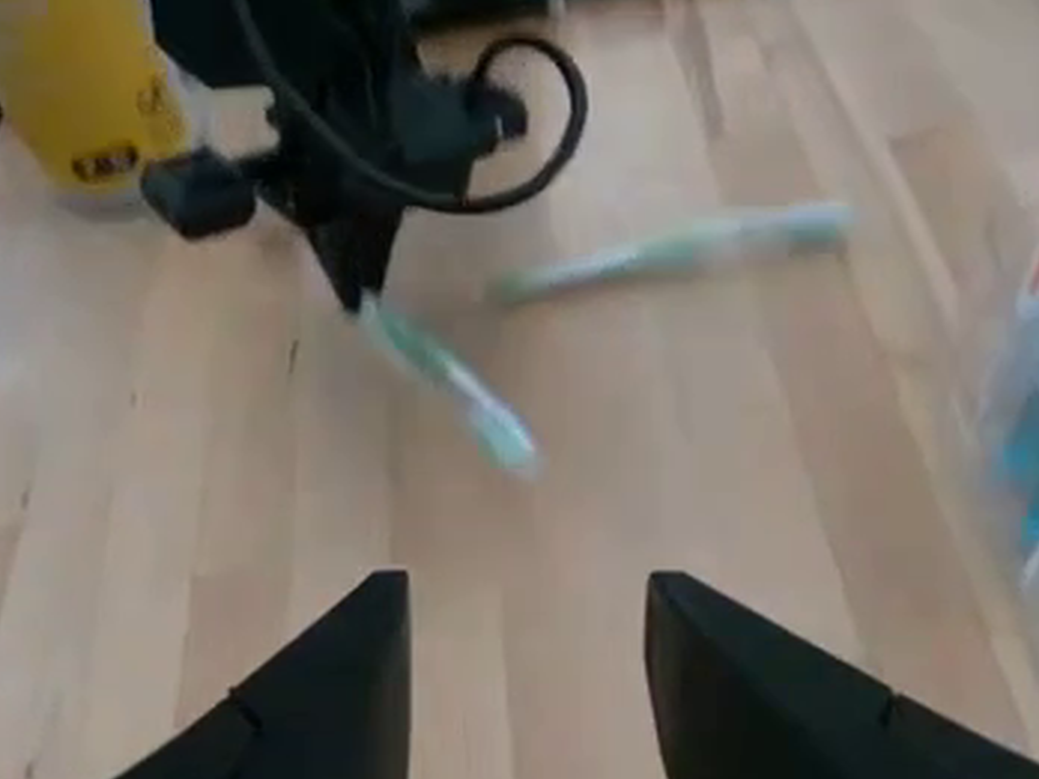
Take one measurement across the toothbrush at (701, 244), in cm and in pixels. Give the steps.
True size ≈ 18.4 cm
Edge pixels: (497, 282), (849, 217)
Apparent size = √((849 - 497)² + (282 - 217)²) = 358 px
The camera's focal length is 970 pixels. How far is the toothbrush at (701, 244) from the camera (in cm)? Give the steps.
Distance from the camera = focal length × true size / apparent size = 970 × 18.4 / 358 = 49.9 cm
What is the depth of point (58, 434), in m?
0.511
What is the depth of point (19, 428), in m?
0.519
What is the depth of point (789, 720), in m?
0.072
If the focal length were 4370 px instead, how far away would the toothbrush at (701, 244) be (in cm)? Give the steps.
Distance from the camera = focal length × true size / apparent size = 4370 × 18.4 / 358 = 224.6 cm
